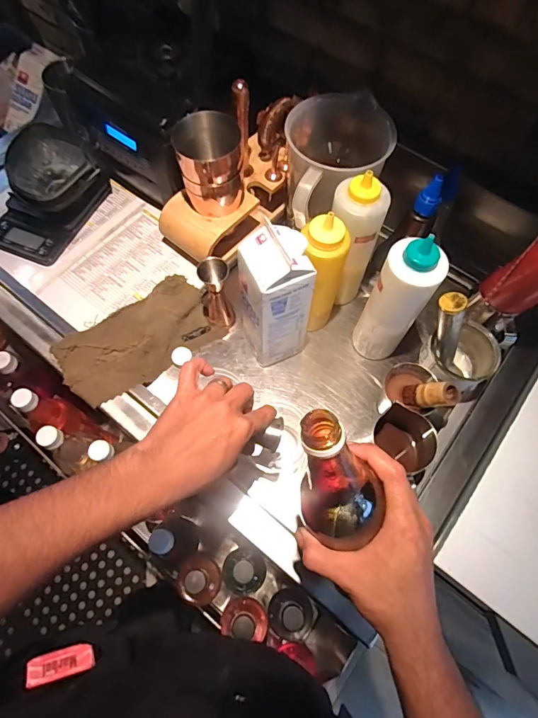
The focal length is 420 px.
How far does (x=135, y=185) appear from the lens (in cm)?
75.4

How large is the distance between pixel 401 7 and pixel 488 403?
0.554 metres

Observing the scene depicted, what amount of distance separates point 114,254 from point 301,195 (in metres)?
0.340

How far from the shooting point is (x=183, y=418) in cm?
37.5

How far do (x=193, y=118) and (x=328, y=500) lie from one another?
50.0 cm

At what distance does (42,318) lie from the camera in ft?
2.080

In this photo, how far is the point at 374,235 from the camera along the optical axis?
55.6 centimetres

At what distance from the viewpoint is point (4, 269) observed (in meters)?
0.680

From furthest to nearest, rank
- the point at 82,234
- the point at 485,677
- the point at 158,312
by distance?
1. the point at 485,677
2. the point at 82,234
3. the point at 158,312

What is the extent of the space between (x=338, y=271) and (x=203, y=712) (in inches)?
18.35

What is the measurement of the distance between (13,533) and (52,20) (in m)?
1.455

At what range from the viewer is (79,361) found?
595 millimetres

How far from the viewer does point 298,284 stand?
0.479 meters

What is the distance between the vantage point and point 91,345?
601 mm

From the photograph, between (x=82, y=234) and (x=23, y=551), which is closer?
(x=23, y=551)

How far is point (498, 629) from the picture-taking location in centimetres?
49.3

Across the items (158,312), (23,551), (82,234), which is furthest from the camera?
(82,234)

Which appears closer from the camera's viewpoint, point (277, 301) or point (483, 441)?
point (277, 301)

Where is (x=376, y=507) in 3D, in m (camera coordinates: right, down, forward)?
(0.088, 0.122, 0.345)

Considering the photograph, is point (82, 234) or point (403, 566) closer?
point (403, 566)

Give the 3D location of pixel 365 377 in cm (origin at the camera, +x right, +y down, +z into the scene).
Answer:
(14.7, 2.8, 63.8)

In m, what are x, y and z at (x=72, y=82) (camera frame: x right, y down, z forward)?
(-0.307, -0.431, 0.653)

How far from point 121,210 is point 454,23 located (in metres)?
0.564
